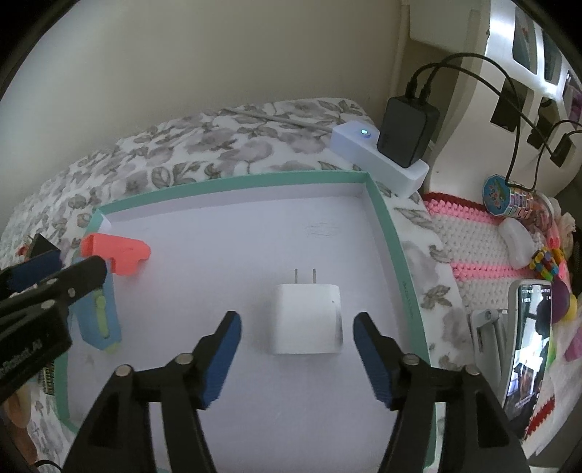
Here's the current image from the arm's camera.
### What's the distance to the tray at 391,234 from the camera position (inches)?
6.1

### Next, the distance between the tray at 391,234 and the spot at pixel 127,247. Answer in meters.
0.207

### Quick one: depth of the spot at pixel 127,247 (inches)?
5.7

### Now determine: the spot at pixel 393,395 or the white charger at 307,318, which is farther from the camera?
white charger at 307,318

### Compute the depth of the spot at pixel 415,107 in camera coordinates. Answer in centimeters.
13.7

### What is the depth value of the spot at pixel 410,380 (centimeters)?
6.0

